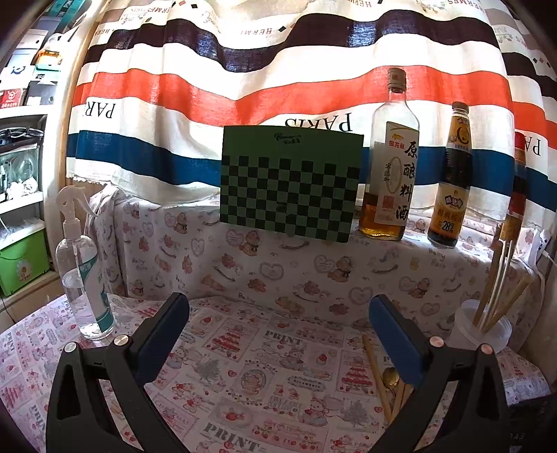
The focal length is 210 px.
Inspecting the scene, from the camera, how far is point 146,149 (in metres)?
0.31

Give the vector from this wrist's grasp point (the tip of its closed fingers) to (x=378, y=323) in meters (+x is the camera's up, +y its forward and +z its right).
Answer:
(-0.010, -0.039, 0.051)

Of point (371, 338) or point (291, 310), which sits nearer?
point (371, 338)

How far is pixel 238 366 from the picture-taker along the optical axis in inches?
8.62

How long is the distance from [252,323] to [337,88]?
0.41m

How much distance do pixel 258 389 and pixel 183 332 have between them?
0.439ft

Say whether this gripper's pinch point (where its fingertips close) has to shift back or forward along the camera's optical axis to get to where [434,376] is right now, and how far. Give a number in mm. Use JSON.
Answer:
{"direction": "back", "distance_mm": 87}

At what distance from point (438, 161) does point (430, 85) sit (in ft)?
0.42

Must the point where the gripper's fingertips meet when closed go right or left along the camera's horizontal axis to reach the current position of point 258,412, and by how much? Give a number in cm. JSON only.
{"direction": "left", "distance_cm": 1.9}

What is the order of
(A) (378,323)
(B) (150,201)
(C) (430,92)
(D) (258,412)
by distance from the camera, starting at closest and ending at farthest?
(A) (378,323) → (D) (258,412) → (C) (430,92) → (B) (150,201)

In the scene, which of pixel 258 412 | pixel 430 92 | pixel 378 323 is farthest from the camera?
pixel 430 92

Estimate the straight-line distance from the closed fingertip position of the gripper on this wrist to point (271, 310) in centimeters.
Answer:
22.4

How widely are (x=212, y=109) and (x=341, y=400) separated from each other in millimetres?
463

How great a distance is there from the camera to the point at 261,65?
30.0 cm

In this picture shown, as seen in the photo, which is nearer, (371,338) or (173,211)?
(371,338)

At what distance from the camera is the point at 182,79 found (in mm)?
269

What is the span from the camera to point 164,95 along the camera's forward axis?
0.28 meters

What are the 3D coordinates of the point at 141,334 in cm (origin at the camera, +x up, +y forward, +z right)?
(-4.1, 6.7, -5.5)

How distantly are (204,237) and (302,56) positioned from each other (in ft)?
1.07

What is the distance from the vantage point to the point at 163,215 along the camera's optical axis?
0.34m

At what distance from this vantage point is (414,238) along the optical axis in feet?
0.97

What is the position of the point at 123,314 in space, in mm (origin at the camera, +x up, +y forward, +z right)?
(-137, 270, -256)

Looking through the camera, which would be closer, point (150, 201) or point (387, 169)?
point (387, 169)

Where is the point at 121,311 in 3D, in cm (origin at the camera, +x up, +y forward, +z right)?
(-13.5, 27.8, -26.8)

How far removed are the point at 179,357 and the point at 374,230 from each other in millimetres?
307

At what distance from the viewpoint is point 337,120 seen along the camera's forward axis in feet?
1.01

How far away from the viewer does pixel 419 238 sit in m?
0.29
